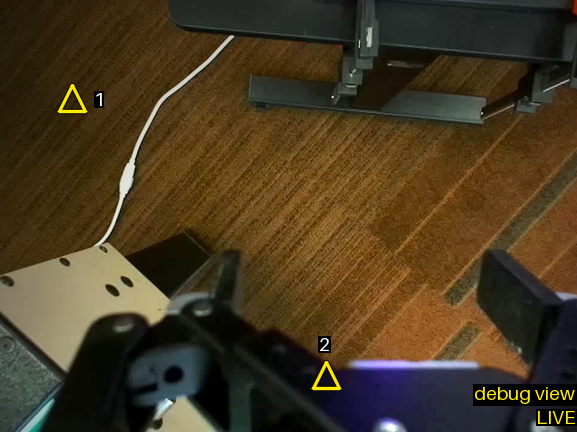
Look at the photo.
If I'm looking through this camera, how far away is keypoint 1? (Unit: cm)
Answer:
around 120.5 centimeters
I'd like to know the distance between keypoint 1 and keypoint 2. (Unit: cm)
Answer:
around 132.1 centimeters
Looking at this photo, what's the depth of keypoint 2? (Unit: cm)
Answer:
around 8.5 centimeters
